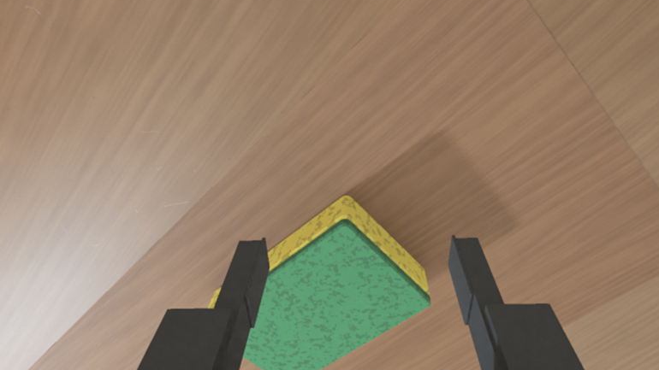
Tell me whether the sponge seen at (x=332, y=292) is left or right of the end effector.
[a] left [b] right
a
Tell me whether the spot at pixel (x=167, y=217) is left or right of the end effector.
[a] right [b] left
b
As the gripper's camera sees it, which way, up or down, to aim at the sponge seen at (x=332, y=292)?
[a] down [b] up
a
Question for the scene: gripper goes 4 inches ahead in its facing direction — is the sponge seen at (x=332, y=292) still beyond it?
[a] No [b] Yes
a
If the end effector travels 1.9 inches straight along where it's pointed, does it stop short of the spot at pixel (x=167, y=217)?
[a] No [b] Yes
b
